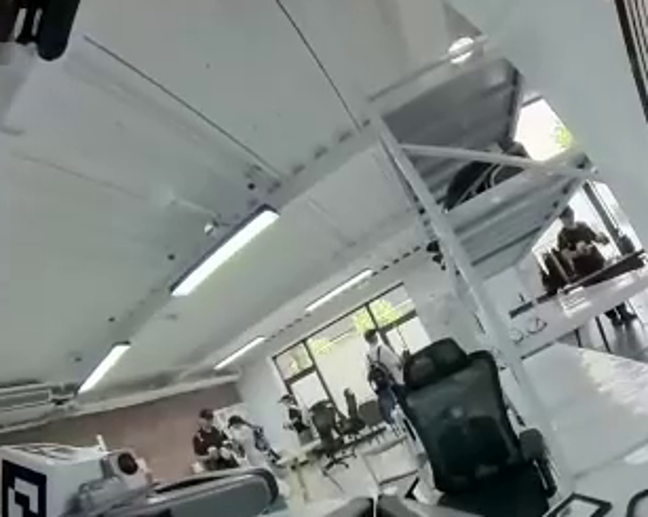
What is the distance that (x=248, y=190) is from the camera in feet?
9.04

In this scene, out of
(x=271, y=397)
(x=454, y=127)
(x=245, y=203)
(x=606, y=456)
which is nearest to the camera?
(x=606, y=456)

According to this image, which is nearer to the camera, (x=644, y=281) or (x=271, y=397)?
(x=644, y=281)

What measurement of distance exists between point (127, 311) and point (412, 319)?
3418 millimetres

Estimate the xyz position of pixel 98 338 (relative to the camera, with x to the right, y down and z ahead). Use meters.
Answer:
(-2.760, 0.806, 3.492)

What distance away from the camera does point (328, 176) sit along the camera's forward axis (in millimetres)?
2694

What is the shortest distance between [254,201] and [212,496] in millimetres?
2913

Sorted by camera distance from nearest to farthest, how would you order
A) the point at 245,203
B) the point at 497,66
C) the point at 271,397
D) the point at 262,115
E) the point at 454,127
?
1. the point at 497,66
2. the point at 454,127
3. the point at 262,115
4. the point at 245,203
5. the point at 271,397

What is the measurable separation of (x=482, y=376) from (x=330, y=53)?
201.1 cm

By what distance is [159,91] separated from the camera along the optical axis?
1.67 meters

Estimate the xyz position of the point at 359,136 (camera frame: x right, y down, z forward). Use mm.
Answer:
(269, -1010, 2638)

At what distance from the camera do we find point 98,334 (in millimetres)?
3419

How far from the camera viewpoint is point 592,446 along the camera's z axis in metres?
0.63

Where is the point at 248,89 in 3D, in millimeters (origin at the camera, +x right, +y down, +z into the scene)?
(-469, -1018, 1921)

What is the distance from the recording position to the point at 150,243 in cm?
271.6

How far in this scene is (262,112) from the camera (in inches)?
83.81

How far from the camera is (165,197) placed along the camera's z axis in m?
2.38

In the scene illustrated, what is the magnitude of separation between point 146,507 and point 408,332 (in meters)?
4.04

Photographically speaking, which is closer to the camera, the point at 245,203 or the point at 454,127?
the point at 454,127

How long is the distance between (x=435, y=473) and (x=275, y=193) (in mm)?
2492

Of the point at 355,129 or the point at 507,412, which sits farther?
the point at 355,129

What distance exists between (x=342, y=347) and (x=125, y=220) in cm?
283.4

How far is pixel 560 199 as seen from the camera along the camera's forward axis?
45.02 inches
